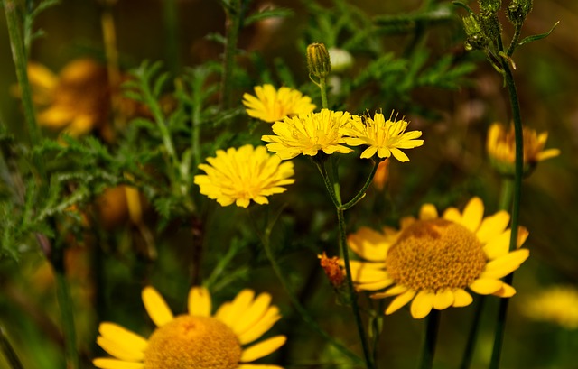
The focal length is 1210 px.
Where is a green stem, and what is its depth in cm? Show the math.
Position in the image: (296, 299)
Edge pixels: (249, 213), (358, 363)
Apparent span = sqrt((358 - 249)**2 + (363 - 213)**2) = 185 px
Physical span ~ 3.4 cm
Depth = focal length * physical span / apparent span = 1210 * 3.4 / 185 = 22.2 cm
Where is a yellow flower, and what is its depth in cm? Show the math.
Position in the image: (438, 259)
Edge pixels: (351, 270), (526, 250)
Apparent span = sqrt((526 - 351)**2 + (270 - 250)**2) = 176 px
Physical span ~ 3.2 cm
Depth = focal length * physical span / apparent span = 1210 * 3.2 / 176 = 22.0 cm
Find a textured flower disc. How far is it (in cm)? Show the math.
Position in the image: (435, 256)
Edge pixels: (386, 259), (483, 253)
Apparent span = sqrt((483 - 386)**2 + (259 - 253)**2) = 97 px
Physical span ~ 1.8 cm
Depth = focal length * physical span / apparent span = 1210 * 1.8 / 97 = 22.5 cm
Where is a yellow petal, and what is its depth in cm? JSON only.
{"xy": [505, 264], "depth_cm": 21.2}
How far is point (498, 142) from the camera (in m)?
0.24
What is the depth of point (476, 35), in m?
0.20
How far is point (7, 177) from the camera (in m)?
0.25
